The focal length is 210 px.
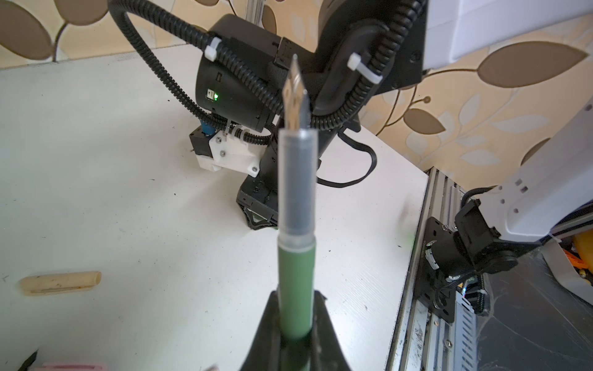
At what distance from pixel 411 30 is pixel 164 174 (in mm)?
342

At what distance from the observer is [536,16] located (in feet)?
0.37

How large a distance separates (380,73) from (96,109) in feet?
1.45

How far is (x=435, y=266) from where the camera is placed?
14.83 inches

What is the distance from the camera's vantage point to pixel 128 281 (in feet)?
0.76

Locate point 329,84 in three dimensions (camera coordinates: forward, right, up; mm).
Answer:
(141, 23, 64)

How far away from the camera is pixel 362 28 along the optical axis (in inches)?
4.75

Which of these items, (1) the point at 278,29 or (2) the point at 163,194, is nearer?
(2) the point at 163,194

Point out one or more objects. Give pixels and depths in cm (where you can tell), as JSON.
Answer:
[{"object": "tan cap", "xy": [61, 282], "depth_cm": 20.7}, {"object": "dark green pen", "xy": [296, 257]}]

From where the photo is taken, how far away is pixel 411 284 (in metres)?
0.36

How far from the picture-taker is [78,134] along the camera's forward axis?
0.31m

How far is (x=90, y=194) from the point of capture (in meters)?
0.27

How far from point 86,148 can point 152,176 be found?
0.10 meters

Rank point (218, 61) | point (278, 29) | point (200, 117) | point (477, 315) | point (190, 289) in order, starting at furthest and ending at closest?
point (278, 29) > point (477, 315) > point (190, 289) > point (200, 117) > point (218, 61)

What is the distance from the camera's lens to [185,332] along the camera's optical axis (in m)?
0.23

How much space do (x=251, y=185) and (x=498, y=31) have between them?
0.22 m

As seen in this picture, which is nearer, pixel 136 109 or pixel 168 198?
pixel 168 198

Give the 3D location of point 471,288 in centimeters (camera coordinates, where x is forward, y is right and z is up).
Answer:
(39.2, 33.4, -18.4)
